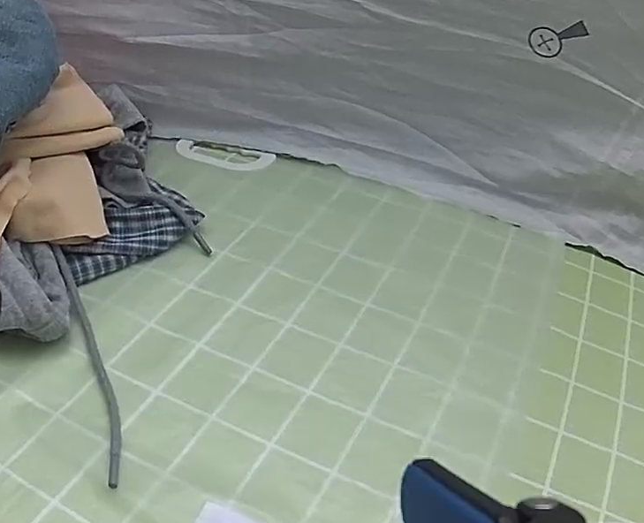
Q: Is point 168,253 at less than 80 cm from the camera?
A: yep
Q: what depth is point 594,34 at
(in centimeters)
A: 48.1 cm
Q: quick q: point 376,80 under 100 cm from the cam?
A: yep
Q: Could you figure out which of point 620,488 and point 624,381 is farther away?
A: point 624,381
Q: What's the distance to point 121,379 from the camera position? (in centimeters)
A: 37.6 cm
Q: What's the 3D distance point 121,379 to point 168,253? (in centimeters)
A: 13.0 cm
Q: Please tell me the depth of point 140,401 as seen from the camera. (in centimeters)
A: 36.4 cm
